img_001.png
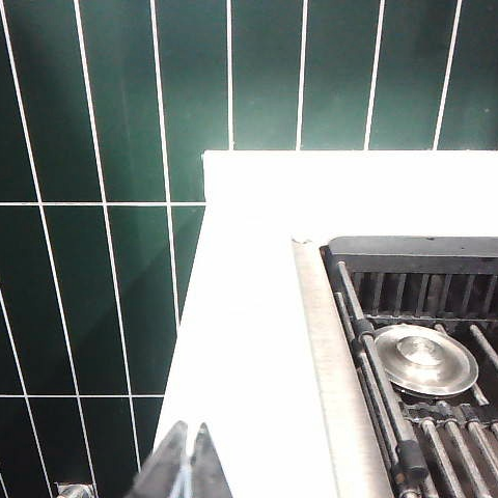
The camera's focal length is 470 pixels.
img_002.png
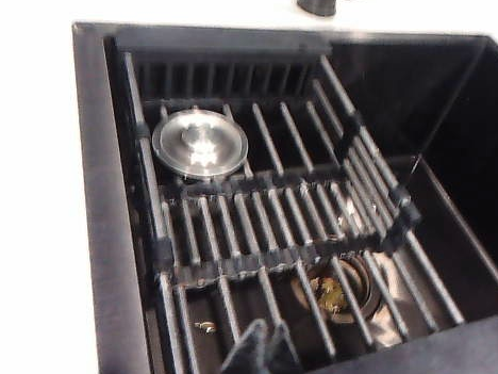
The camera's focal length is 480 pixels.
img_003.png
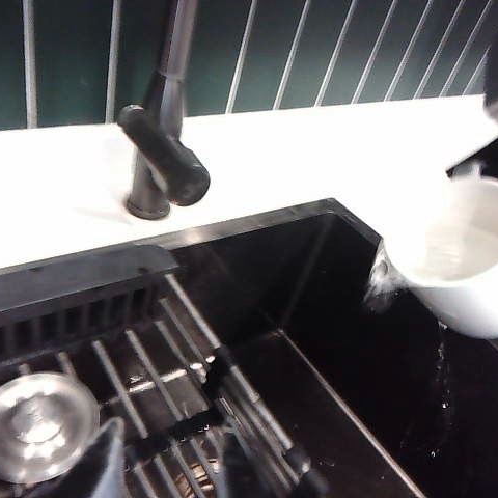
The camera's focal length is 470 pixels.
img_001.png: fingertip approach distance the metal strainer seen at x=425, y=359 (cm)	22.2
